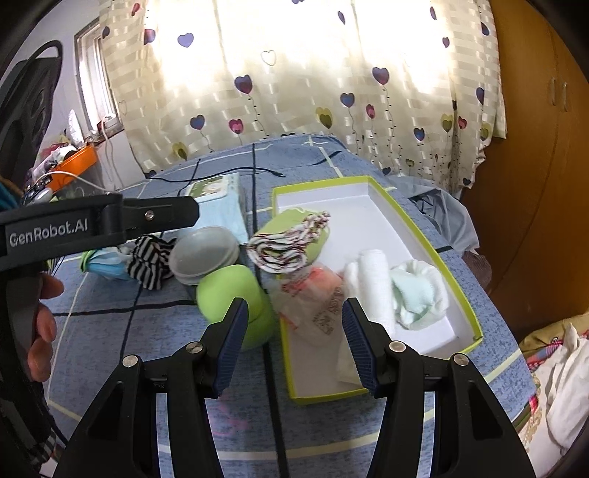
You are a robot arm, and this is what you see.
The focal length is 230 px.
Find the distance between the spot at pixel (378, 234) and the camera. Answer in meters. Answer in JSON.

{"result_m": 0.268}

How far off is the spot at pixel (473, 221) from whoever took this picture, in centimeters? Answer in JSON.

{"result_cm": 77.1}

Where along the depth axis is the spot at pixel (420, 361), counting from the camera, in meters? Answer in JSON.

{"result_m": 0.064}

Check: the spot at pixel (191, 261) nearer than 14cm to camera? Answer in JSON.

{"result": false}

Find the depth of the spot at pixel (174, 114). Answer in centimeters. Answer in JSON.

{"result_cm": 50.6}

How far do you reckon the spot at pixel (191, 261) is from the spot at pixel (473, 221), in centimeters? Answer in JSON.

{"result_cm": 107.5}

